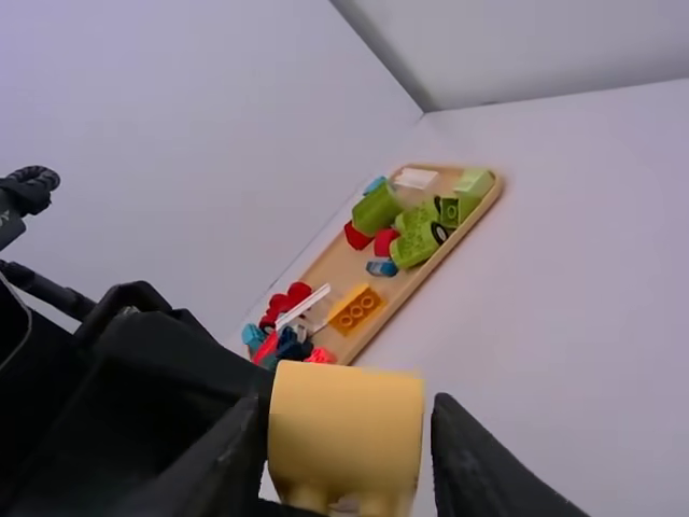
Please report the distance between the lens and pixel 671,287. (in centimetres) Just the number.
25.0

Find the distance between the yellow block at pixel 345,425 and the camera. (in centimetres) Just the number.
8.4

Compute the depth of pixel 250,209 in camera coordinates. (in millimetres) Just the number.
741

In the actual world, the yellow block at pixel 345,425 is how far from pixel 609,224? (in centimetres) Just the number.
30.9

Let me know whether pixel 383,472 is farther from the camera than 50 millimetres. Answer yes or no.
Yes.

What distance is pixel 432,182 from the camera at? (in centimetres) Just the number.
56.4

